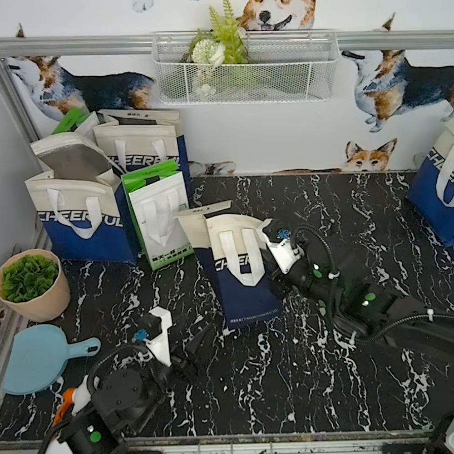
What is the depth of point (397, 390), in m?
0.852
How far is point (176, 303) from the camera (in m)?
0.978
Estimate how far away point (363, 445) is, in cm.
78.9
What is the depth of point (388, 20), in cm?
94.0
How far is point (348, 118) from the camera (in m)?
1.137
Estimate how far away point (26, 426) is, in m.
0.812
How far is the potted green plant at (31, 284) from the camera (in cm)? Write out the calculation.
Endpoints: (31, 248), (31, 320)
Real size ≈ 15.9 cm
Size in pixels = 320 - 248 = 72 px
Focal length ≈ 420 px
Depth = focal length × real size / size in pixels = 420 × 15.9 / 72 = 92.8 cm
